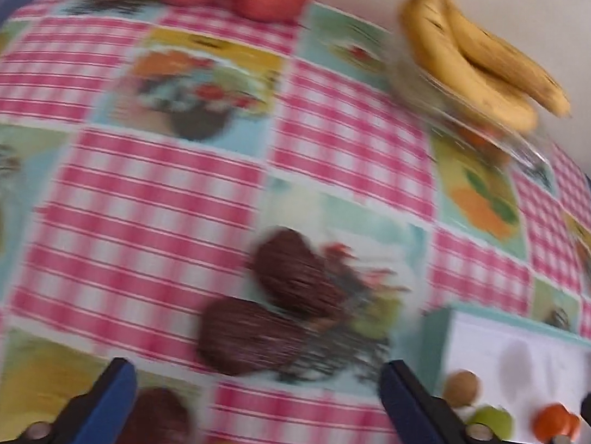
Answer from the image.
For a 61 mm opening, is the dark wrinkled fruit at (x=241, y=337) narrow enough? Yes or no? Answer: yes
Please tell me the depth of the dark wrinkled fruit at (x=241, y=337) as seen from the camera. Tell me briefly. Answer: Maybe 142 mm.
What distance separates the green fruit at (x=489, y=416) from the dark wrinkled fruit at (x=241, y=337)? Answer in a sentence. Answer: The distance is about 154 mm.
